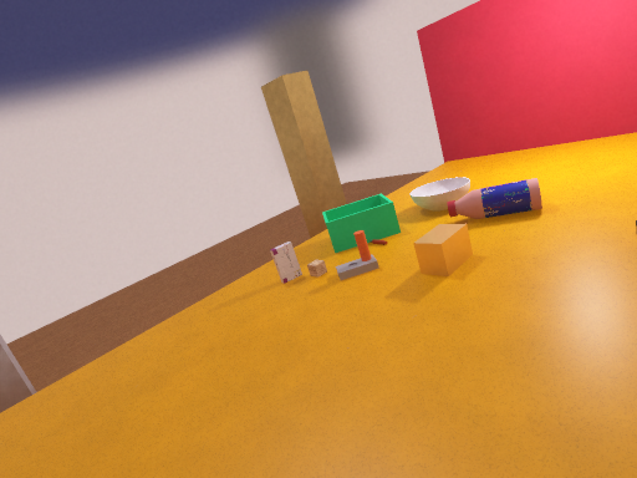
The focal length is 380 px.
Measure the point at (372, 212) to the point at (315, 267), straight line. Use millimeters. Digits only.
171
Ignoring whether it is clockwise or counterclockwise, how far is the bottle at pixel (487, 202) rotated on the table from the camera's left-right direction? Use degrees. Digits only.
23
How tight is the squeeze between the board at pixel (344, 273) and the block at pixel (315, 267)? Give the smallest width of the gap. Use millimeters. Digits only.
28
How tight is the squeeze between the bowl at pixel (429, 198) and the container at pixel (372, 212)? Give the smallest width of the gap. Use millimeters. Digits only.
58
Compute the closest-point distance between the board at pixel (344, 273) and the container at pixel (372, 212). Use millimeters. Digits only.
105
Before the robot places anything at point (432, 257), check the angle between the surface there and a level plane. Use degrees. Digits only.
90
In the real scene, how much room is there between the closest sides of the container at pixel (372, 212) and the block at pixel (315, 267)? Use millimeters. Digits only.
76
